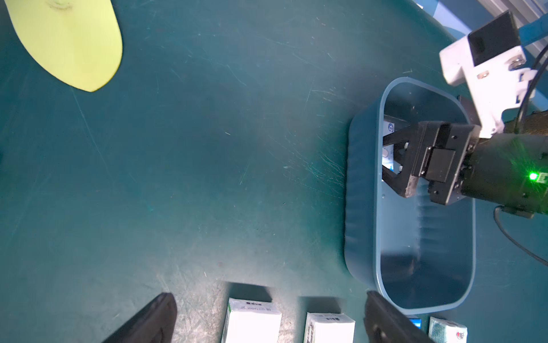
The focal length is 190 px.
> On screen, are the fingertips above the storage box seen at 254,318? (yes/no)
Yes.
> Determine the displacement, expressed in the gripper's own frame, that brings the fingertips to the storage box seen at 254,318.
Go 1.6 centimetres to the left, 10.2 centimetres down and 4.5 centimetres forward.
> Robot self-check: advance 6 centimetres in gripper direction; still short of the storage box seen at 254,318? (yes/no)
No
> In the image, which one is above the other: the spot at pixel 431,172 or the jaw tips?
In the image, the spot at pixel 431,172 is above the jaw tips.
